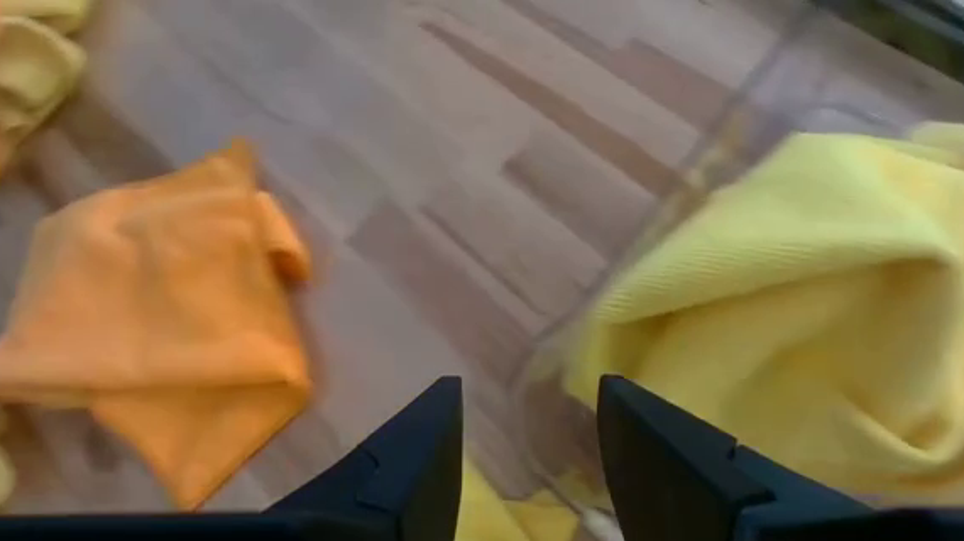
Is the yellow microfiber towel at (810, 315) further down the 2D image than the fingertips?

No.

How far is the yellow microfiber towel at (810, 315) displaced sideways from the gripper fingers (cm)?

Just about 9.8 centimetres to the right.

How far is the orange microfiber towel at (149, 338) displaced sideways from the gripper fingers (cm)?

Just about 20.5 centimetres to the left.

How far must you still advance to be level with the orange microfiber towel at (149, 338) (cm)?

19.4 centimetres or so.

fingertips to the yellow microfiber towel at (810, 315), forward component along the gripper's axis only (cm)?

7.4 centimetres from the fingertips.

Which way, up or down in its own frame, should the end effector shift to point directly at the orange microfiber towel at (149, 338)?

Shift down.

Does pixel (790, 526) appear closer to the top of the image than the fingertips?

No.

